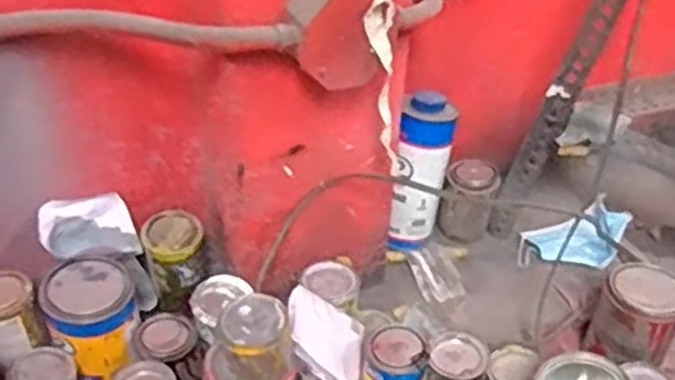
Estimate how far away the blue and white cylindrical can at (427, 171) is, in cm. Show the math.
Edges: (433, 90), (402, 253)
Real size ≈ 22.1 cm
Size in the image = √((433 - 402)² + (253 - 90)²) = 166 px
Focal length ≈ 820 px
Distance = focal length · real size / size in the image = 820 · 22.1 / 166 = 109.2 cm
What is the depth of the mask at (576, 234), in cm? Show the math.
Edges: (520, 232), (621, 241)
Real size ≈ 14.4 cm
Size in the image = √((621 - 520)² + (241 - 232)²) = 101 px
Distance = focal length · real size / size in the image = 820 · 14.4 / 101 = 116.9 cm
